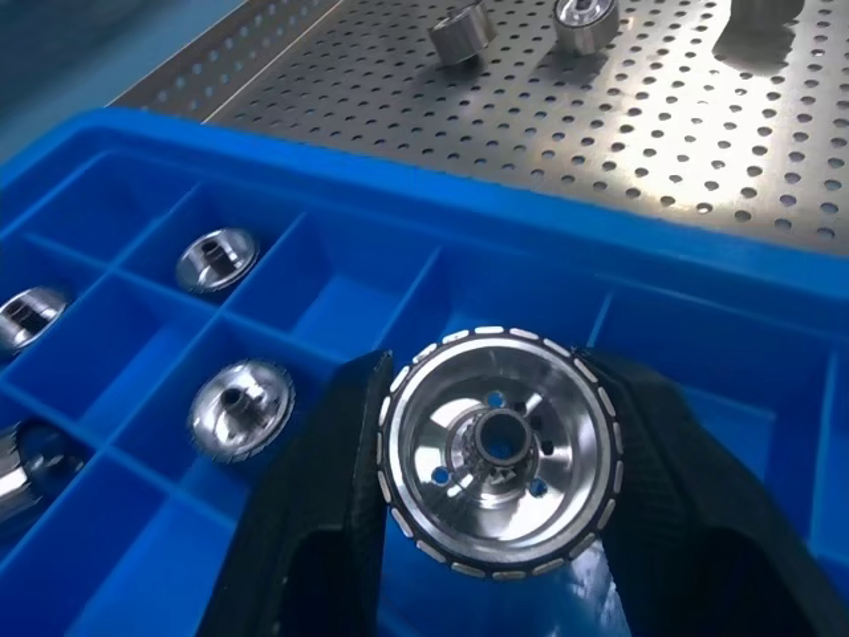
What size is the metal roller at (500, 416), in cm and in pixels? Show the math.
Physical size ≈ 3.8 cm
Edges: (500, 328), (500, 579)
Size in pixels = 579 − 328 = 251 px
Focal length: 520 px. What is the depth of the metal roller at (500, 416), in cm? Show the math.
Distance = focal length × physical size / size in pixels = 520 × 3.8 / 251 = 7.9 cm
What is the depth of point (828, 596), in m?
0.06
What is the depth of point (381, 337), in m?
0.15
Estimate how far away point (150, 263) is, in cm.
20.2
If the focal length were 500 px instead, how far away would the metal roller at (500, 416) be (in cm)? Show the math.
Distance = focal length × physical size / size in pixels = 500 × 3.8 / 251 = 7.6 cm
